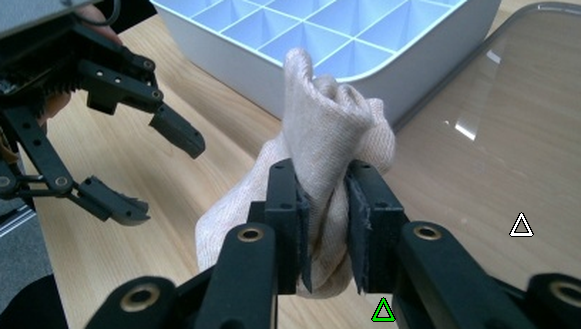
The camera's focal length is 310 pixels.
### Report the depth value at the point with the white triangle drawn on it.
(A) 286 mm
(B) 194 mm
B

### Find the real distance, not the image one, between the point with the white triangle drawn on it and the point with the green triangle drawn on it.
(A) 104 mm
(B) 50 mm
A

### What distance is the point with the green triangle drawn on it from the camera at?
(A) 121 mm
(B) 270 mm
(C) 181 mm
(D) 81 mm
C

